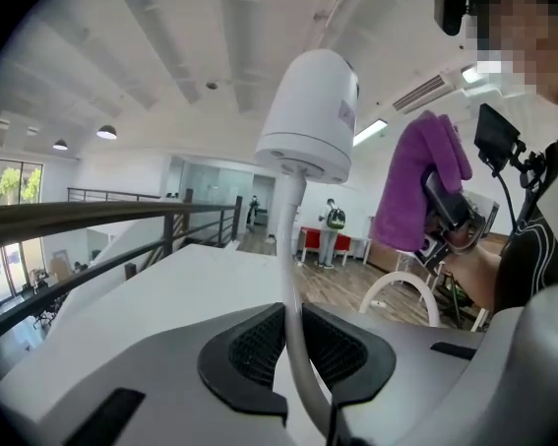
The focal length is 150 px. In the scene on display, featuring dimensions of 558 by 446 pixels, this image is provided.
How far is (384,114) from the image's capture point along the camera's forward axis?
2.232 metres

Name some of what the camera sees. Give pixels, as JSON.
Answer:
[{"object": "cable", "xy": [286, 276]}]

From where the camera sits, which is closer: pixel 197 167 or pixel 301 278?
pixel 301 278

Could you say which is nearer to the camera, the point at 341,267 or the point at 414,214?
the point at 414,214

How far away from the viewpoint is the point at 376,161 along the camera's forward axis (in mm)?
4010

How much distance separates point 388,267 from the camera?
11.529 feet

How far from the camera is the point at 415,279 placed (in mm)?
139

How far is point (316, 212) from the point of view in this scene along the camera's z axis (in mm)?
4345

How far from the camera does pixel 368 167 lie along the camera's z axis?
4.291 metres

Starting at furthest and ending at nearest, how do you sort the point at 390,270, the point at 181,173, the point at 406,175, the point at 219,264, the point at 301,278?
1. the point at 181,173
2. the point at 390,270
3. the point at 301,278
4. the point at 219,264
5. the point at 406,175

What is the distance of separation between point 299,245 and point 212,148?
12.366 feet

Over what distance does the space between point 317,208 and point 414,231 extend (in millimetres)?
4346

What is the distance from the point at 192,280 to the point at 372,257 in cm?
505.4

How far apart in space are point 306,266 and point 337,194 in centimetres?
243.3

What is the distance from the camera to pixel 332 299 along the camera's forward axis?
2.024 metres

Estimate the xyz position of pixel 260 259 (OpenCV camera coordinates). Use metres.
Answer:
(-0.121, 0.233, 0.935)

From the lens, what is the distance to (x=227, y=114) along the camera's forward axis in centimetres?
378.2

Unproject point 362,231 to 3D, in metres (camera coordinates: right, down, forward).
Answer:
(2.805, 0.280, 4.551)
